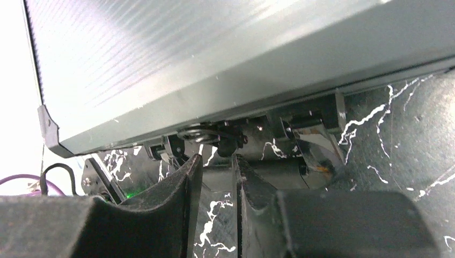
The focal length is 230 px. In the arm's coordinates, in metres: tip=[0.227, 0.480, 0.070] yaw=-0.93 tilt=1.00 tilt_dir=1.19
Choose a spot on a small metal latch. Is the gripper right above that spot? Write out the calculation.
Small metal latch: at (214, 134)
Where the gripper would land: (257, 149)
Error right in the picture ≈ 0.005 m (measured parallel to the ground, though from here the point appears left of the landing spot)
Error up in the picture ≈ 0.016 m
Picture right, in the arm's axes = (cos(yaw), sin(yaw)) = (cos(-0.93), sin(-0.93)) = (0.598, -0.802)
Picture up, in the arm's axes = (-sin(yaw), cos(yaw)) = (0.802, 0.598)
Move = error right * picture right + error up * picture up = 0.005 * (0.598, -0.802) + 0.016 * (0.802, 0.598) = (0.016, 0.006) m
New position = tip + move = (0.227, 0.480) + (0.016, 0.006) = (0.243, 0.486) m
Distance to move = sqrt(0.016^2 + 0.006^2) = 0.017 m
Lined up (within 0.02 m)? 0.017 < 0.02, so yes
